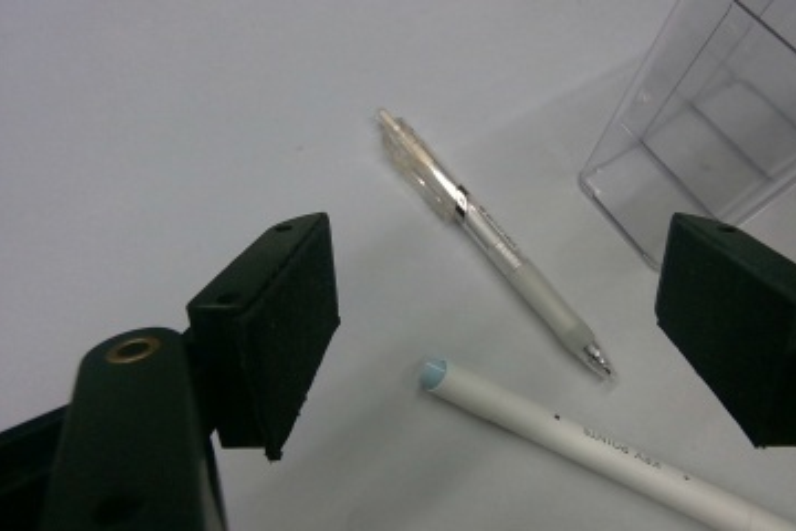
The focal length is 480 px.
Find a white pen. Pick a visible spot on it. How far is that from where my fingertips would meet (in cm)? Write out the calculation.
Where the fingertips would meet: at (507, 274), depth: about 11.2 cm
White pen: at (445, 195), depth: about 20.5 cm
Ahead = object depth - fingertip depth = 20.5 - 11.2 = 9.3 cm
Right of the fingertips: about -1.8 cm
Down from the fingertips: about -3.2 cm
Total distance = sqrt(ahead^2 + right^2 + down^2) = sqrt(9.3^2 + (-1.8)^2 + (-3.2)^2) = 10.0 cm
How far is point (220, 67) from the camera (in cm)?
22.8
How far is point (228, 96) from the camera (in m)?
0.222
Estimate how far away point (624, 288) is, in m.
0.202
